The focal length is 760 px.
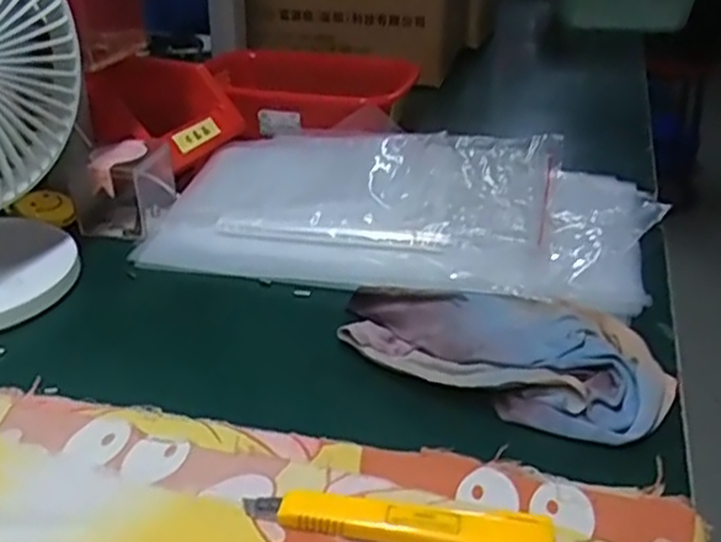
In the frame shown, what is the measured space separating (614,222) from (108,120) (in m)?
0.389

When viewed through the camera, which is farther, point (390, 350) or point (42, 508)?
point (390, 350)

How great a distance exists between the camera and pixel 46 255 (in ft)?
1.644

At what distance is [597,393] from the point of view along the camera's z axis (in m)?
0.382

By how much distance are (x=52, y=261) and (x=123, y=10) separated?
0.179 meters

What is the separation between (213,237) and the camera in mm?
542

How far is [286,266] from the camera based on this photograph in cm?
52.3

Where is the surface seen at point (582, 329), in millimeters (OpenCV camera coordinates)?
(122, 32, 420)

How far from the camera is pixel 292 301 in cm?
48.5

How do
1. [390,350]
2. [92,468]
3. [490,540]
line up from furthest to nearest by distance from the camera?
[390,350] > [92,468] > [490,540]

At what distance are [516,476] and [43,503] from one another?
20.9cm

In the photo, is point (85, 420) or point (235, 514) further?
point (85, 420)

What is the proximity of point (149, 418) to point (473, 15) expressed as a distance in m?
0.904

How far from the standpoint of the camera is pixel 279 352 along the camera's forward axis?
0.460 meters

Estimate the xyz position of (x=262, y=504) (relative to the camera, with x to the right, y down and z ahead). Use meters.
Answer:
(-0.042, 0.101, 0.331)

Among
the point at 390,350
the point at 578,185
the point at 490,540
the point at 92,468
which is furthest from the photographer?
the point at 578,185

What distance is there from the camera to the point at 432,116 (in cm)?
92.4

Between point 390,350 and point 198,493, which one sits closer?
point 198,493

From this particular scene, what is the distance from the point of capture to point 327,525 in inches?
12.47

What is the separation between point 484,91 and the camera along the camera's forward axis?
1111 mm

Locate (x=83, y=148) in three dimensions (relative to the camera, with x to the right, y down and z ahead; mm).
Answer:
(-211, -93, 580)

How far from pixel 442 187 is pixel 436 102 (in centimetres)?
38.9

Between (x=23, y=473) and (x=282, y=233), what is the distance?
0.789ft
